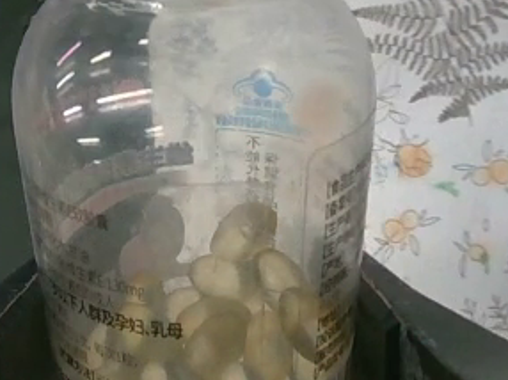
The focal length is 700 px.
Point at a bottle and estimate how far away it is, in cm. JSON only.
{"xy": [194, 80], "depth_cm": 8.7}
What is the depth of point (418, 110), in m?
0.376
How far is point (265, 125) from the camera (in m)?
0.089
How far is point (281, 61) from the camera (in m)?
0.089
